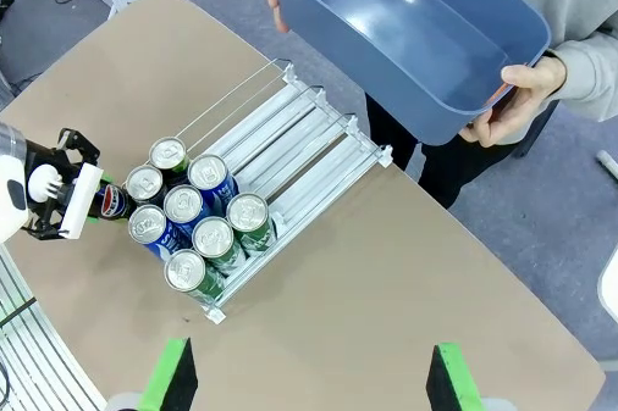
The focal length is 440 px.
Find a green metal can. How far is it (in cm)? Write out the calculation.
Location: (214, 239)
Opposite edges: (206, 258), (232, 232)
Size in pixels = sqrt((232 - 206)^2 + (258 - 232)^2) = 37 px
True size: about 4.5 cm
Distance from the camera = focal length * true size / size in pixels = 440 * 4.5 / 37 = 53.5 cm
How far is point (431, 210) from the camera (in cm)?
67.8
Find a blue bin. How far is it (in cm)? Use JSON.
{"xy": [420, 26], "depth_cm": 49.9}
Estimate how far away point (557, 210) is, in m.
1.611
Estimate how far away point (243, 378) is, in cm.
61.1
